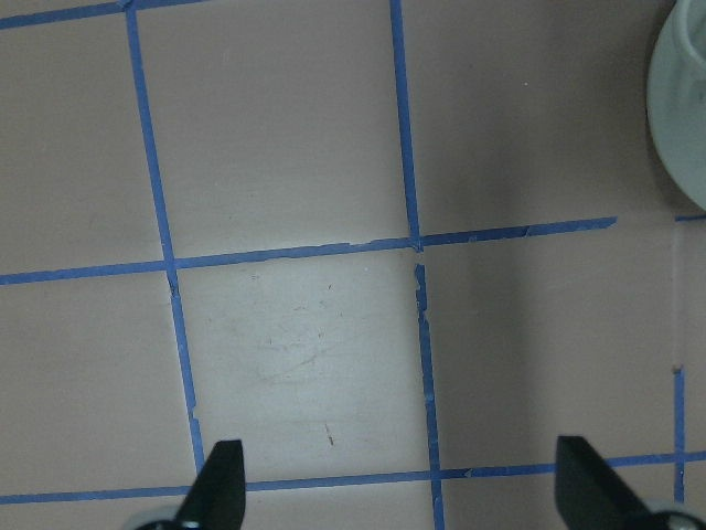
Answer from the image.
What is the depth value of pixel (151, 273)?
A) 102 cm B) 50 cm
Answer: B
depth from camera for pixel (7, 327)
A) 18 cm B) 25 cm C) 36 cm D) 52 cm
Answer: D
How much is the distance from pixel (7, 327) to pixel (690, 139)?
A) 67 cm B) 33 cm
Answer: A
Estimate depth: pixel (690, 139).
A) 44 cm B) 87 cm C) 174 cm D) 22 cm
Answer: A
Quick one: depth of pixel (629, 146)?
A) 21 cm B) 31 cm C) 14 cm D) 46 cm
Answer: D
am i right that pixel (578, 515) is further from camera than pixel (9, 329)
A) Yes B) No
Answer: B
